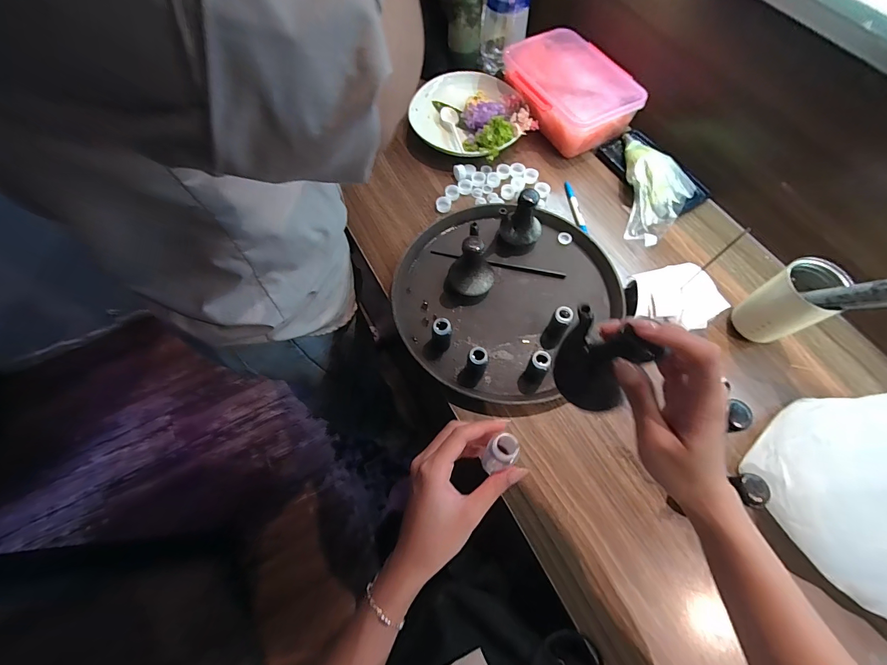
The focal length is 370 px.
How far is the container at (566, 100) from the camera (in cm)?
72.2
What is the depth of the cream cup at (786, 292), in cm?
50.2
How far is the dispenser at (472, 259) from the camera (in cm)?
54.6
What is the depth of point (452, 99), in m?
0.69
